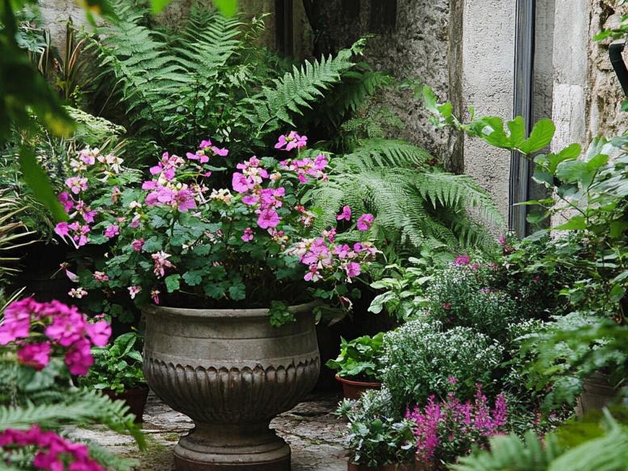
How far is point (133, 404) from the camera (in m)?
5.824
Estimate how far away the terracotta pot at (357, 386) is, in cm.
515.2
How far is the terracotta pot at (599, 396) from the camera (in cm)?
348.4
